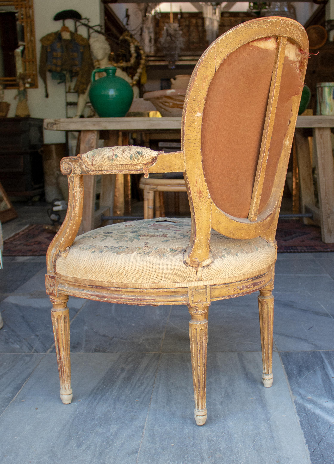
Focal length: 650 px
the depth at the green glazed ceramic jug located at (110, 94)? It's 11.0 ft away.
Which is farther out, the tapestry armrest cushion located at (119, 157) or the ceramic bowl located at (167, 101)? The ceramic bowl, it's more distant.
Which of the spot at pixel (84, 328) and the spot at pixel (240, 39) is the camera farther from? The spot at pixel (84, 328) is further away.
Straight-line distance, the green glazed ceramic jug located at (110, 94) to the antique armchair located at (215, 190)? 6.1 ft or so.
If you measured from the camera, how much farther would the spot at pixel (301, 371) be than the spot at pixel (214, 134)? The spot at pixel (301, 371) sits 1.3 ft further back.
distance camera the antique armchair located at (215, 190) Maybe 5.4 ft.
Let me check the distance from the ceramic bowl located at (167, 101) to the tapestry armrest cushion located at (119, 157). Approximately 6.2 ft.
